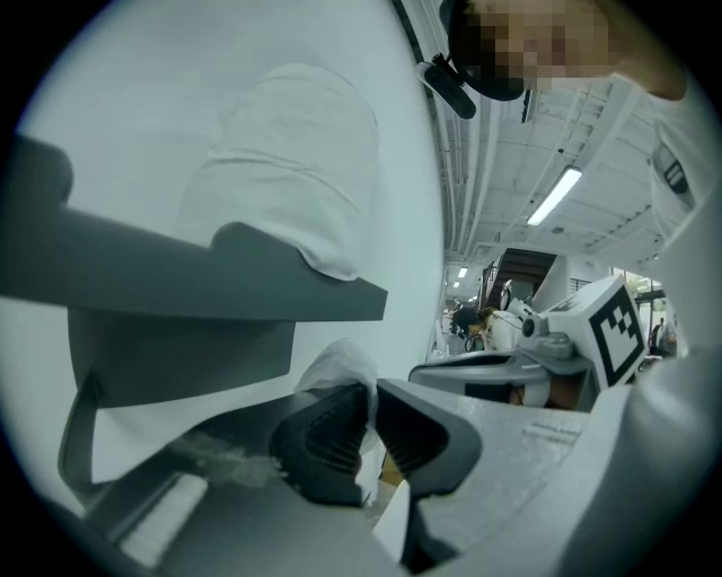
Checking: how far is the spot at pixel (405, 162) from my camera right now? roughly 16.5 inches
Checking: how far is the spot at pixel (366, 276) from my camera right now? roughly 11.8 inches
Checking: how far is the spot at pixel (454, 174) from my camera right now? roughly 56.3 inches
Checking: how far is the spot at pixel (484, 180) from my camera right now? roughly 54.1 inches
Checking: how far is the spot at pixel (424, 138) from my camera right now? roughly 26.4 inches
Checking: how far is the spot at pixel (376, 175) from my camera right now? roughly 10.8 inches
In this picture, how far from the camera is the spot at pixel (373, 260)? roughly 12.5 inches
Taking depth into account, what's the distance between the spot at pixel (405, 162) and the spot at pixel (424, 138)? roughly 20.6 inches
